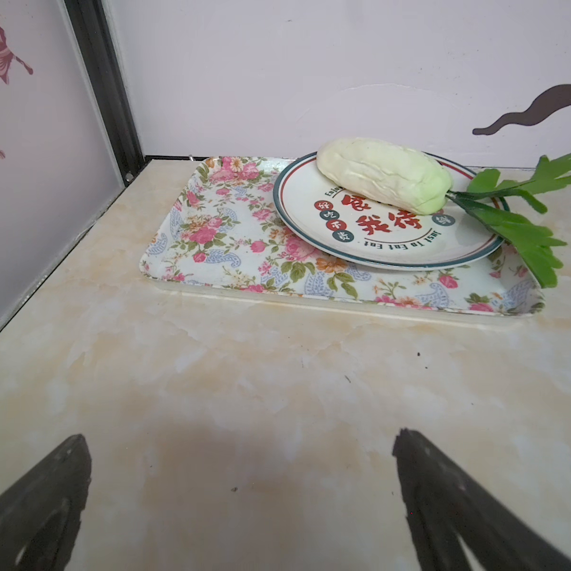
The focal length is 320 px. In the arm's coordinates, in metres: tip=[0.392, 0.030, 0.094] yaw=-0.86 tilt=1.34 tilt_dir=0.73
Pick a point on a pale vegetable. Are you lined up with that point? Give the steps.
Pale vegetable: at (380, 173)
Going straight down, the gripper lands at: (250, 532)
Error right in the image ≈ 0.126 m
Error up in the image ≈ 0.234 m
Image right, in the arm's axes = (cos(yaw), sin(yaw)) = (cos(-0.86), sin(-0.86)) = (0.652, -0.758)
Image up, in the arm's axes = (-sin(yaw), cos(yaw)) = (0.758, 0.652)
Move = error right × image right + error up × image up = 0.126 × (0.652, -0.758) + 0.234 × (0.758, 0.652) = (0.260, 0.057) m
Target = tip + move = (0.392, 0.030) + (0.260, 0.057) = (0.652, 0.087) m
Distance to move = √(0.260² + 0.057²) = 0.266 m
Lined up (within 0.02 m)? 0.266 ≥ 0.02, so no
